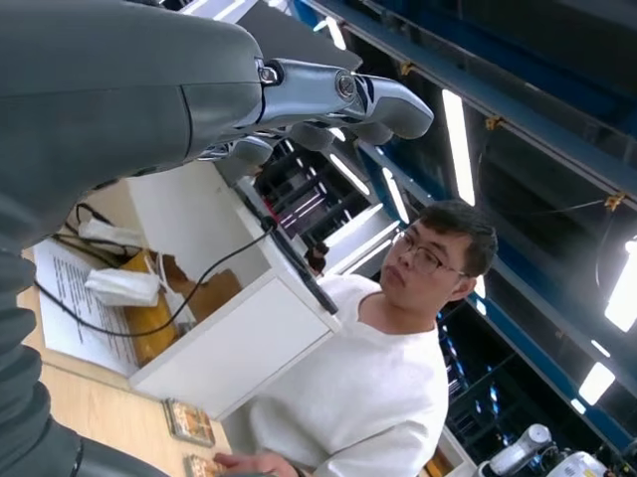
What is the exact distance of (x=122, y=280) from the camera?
1.974ft

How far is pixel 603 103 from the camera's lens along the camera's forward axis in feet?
7.655

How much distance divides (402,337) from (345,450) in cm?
23.7

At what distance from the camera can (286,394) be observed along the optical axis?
82.8cm

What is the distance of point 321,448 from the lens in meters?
0.798

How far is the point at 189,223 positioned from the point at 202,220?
0.118ft

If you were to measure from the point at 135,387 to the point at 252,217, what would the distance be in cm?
26.1

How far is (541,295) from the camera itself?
4.078 meters

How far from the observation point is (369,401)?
79.1 cm

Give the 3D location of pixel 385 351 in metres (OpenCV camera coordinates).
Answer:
(0.132, 0.222, 0.844)

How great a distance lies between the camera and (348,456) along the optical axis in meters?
0.768

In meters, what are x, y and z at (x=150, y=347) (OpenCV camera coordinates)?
(-0.226, 0.147, 0.579)

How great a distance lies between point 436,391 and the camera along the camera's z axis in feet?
2.673

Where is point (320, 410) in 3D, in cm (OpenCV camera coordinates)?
(0.5, 32.2, 80.0)

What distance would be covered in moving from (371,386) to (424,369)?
4.33 inches

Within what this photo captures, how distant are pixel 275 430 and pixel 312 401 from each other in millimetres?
96

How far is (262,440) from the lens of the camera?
82.4 centimetres
